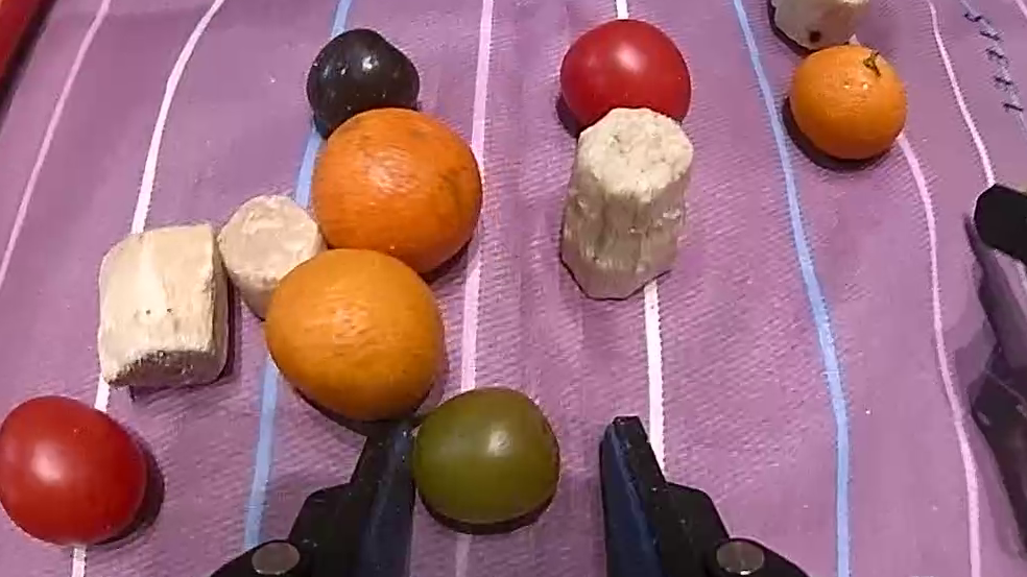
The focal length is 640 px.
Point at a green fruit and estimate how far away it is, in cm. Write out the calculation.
Position in the image: (486, 454)
Endpoints: (414, 481), (556, 441)
Span in pixels = sqrt((556 - 414)^2 + (481 - 441)^2) = 148 px
Real span ≈ 2.7 cm
Depth = focal length * real span / span in pixels = 640 * 2.7 / 148 = 11.7 cm
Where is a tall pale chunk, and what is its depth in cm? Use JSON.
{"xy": [627, 203], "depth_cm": 11.9}
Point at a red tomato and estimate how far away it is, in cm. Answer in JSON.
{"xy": [69, 470], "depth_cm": 9.5}
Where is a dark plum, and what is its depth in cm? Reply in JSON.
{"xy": [363, 78], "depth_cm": 14.4}
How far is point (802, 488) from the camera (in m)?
0.124
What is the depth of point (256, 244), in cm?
12.5
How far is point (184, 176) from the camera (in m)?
0.148
